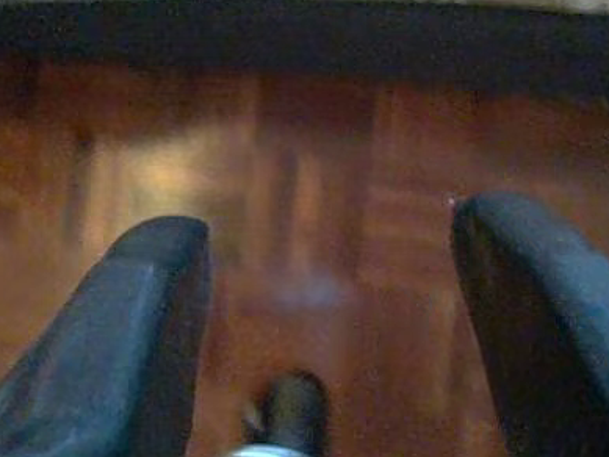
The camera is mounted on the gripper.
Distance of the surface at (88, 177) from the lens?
~71.1 centimeters
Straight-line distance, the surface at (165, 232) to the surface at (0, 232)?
~71.3 centimeters
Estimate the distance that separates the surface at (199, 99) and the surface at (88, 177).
~15.2 centimeters
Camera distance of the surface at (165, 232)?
~8.9 centimeters
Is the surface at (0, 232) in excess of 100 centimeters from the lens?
No
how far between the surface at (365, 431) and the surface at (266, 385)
~11.7 centimeters
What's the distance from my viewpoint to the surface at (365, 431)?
~69.8 centimeters
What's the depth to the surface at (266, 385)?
~70.5 centimeters
